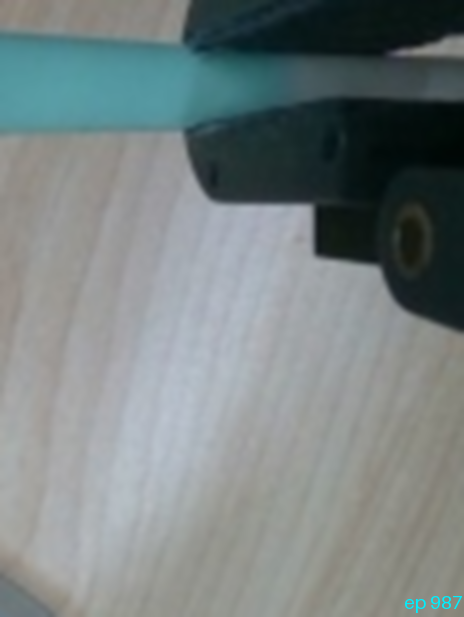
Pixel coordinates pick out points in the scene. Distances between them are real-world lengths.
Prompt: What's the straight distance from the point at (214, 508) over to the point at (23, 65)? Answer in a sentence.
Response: Taking depth into account, the point at (214, 508) and the point at (23, 65) are 5.6 inches apart.

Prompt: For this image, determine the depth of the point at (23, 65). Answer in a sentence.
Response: The point at (23, 65) has a depth from the camera of 3.3 inches.

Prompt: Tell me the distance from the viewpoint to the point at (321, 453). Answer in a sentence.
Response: The point at (321, 453) is at a depth of 7.8 inches.

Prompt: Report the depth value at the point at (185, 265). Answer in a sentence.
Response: From the lens, the point at (185, 265) is about 7.8 inches away.

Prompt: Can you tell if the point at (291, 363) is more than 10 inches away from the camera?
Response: No

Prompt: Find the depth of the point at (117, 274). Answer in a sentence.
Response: Relative to the camera, the point at (117, 274) sits at a depth of 8.0 inches.

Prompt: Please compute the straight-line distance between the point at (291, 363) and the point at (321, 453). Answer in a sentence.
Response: The point at (291, 363) and the point at (321, 453) are 0.8 inches apart.

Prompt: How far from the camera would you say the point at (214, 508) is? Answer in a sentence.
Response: From where the picture was taken, the point at (214, 508) is about 8.2 inches away.

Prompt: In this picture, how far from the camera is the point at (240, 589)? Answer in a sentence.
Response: In this image, the depth of the point at (240, 589) is roughly 8.3 inches.

